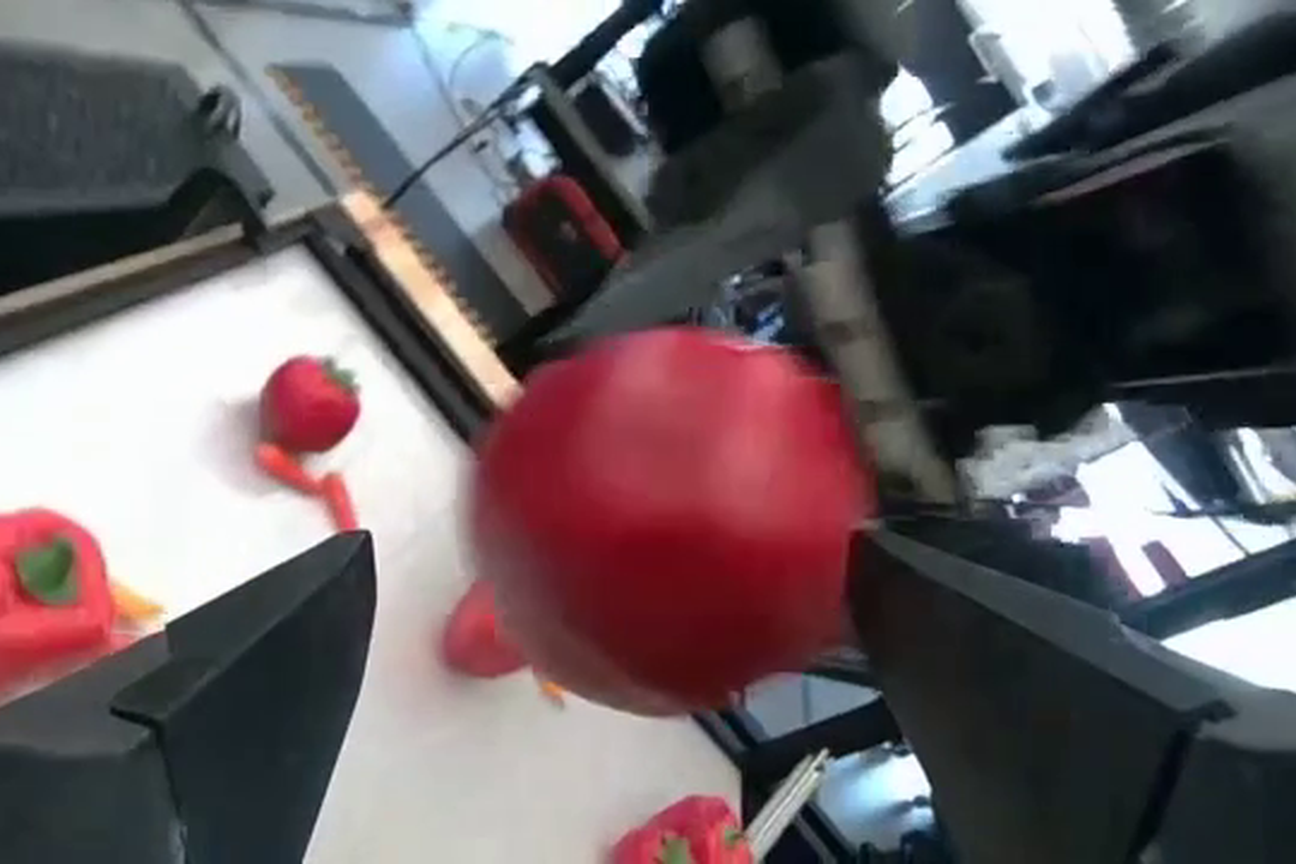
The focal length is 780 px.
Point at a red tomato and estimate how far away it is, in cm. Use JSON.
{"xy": [668, 507], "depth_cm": 11.0}
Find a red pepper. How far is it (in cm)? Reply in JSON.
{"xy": [8, 610], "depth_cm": 29.7}
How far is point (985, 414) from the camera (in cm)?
17.3
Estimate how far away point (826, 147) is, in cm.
15.3
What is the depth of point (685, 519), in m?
0.11
